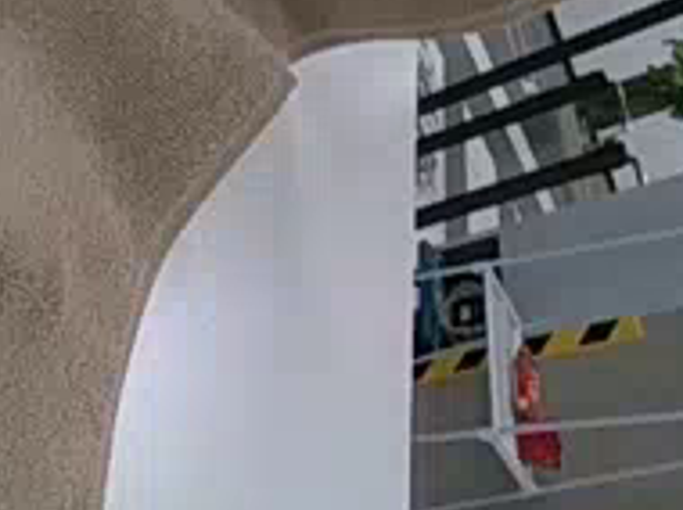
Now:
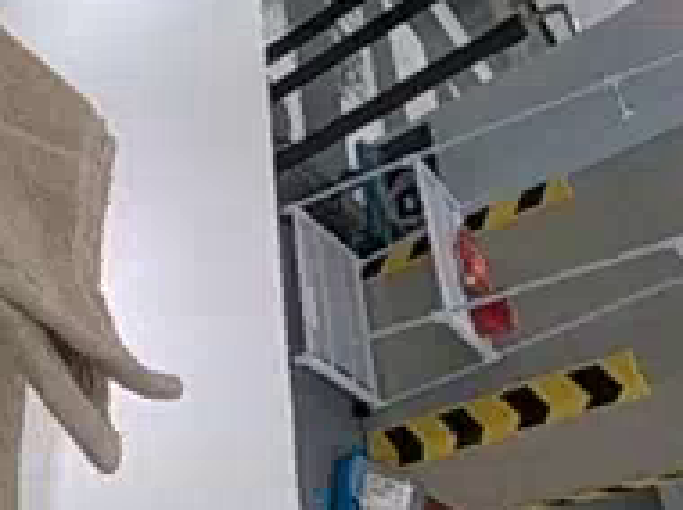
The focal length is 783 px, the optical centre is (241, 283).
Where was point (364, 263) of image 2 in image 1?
[414, 364]
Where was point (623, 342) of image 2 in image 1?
[679, 507]
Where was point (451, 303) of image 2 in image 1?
[499, 423]
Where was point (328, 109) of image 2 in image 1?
hidden
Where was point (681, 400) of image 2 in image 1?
out of view
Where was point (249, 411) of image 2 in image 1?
[373, 482]
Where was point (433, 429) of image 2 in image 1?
out of view
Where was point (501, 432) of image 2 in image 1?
out of view
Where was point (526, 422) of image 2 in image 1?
out of view
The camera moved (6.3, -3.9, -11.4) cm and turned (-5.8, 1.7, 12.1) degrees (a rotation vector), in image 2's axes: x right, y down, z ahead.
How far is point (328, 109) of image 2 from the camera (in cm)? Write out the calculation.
In image 1: hidden, so can't triangulate
Estimated depth: about 323.0 cm
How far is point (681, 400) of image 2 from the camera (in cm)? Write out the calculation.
In image 1: out of view, so can't triangulate
Estimated depth: about 205.7 cm
